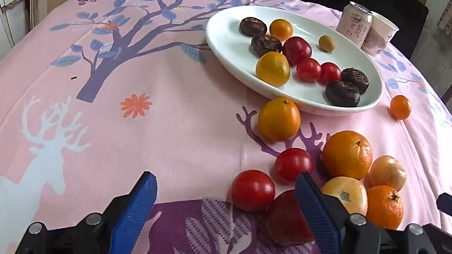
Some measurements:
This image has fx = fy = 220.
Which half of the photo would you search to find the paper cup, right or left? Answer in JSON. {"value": "right"}
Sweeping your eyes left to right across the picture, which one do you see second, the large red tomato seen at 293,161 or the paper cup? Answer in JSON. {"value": "the paper cup"}
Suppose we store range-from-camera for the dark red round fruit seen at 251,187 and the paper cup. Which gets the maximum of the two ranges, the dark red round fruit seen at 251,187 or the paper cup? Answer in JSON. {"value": "the paper cup"}
